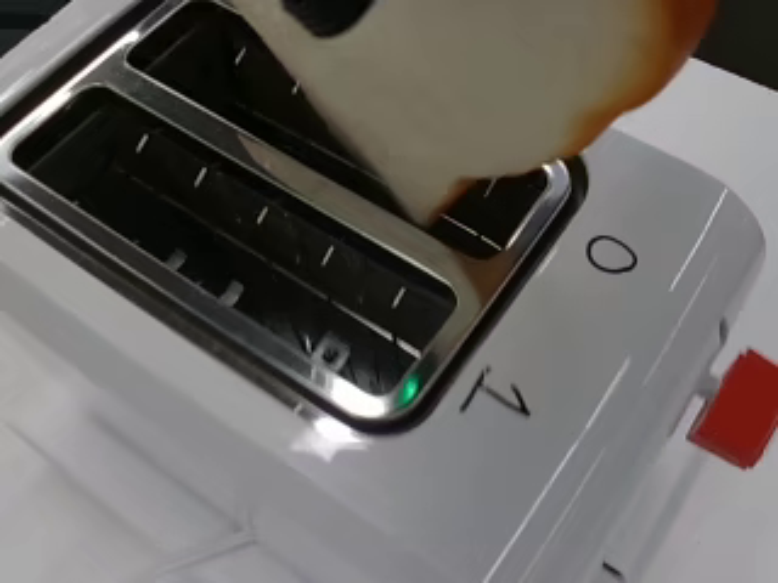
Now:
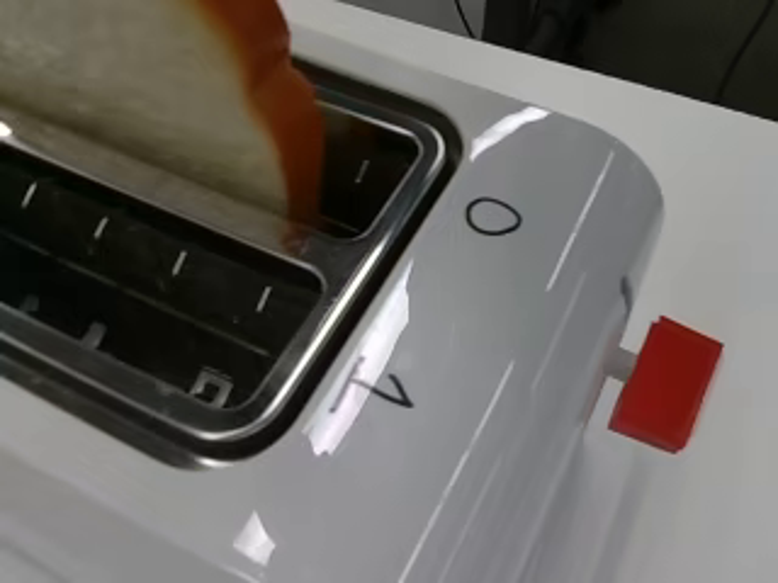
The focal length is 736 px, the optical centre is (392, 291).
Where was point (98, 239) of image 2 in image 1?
[259, 224]
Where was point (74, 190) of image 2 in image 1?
[240, 179]
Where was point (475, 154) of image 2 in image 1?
[599, 190]
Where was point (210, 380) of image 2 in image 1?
[329, 344]
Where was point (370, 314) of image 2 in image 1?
[497, 328]
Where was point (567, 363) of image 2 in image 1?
[662, 390]
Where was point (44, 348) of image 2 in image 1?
[224, 323]
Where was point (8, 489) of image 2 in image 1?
[191, 437]
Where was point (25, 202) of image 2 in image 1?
[197, 182]
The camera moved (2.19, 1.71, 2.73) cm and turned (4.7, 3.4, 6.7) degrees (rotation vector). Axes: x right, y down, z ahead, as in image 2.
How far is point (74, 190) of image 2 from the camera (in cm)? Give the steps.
Match in image 1: (240, 179)
Lens distortion: small
With the camera's turn undone = (240, 179) rotated by (-4.7, -3.4, -6.7) degrees = (187, 260)
Shift in x = 187 - 74 = 113 px
Pixels from centre = 187 - 392 = -205 px
Depth = (focal length * move right - pixels from centre * move ahead) / shift = (736 * 2.19 - (-205) * 2.73) / 113 = (1611.84 - (-559.65)) / 113 = 2171.49 / 113 = 19.2 cm
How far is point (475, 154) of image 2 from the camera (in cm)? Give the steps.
Match in image 1: (599, 190)
Lens distortion: small
With the camera's turn undone = (599, 190) rotated by (-4.7, -3.4, -6.7) degrees = (542, 232)
Shift in y = 232 - 154 = 78 px
Pixels from centre = 232 - 291 = -59 px
Depth = (focal length * move down - pixels from centre * move ahead) / shift = (736 * 1.71 - (-59) * 2.73) / 78 = (1258.56 - (-161.07)) / 78 = 1419.63 / 78 = 18.2 cm
